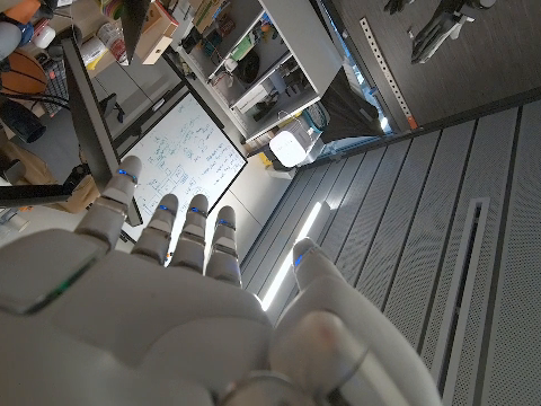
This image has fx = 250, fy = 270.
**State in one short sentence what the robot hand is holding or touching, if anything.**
The robot hand does not appear to be holding or touching anything.

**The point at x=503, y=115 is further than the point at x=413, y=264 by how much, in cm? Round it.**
31 cm.

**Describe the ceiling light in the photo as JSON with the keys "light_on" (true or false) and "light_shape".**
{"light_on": true, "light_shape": "long narrow strip"}

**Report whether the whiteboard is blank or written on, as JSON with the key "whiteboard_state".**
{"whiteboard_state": "written on"}

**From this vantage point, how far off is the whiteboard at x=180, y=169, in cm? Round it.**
201 cm.

